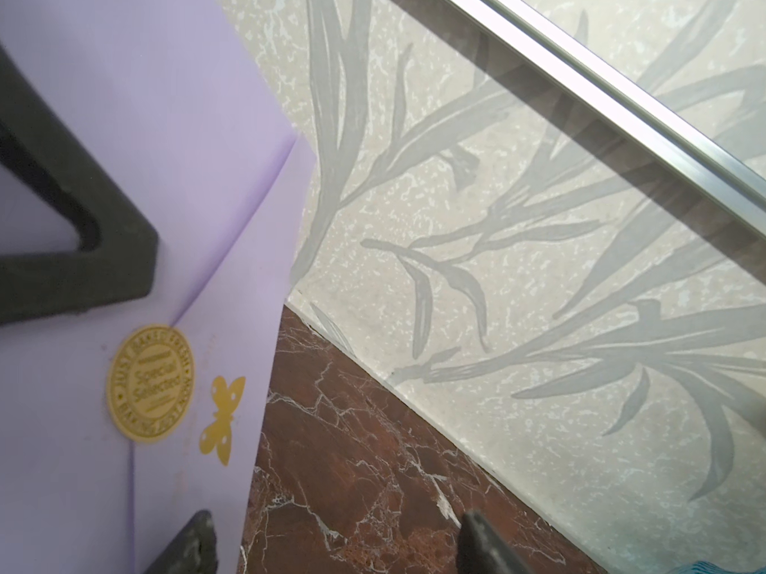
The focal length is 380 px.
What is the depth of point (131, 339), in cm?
8.5
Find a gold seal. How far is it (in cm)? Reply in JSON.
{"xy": [149, 380], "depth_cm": 8.9}
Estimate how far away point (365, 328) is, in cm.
55.7
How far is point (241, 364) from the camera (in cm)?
12.0
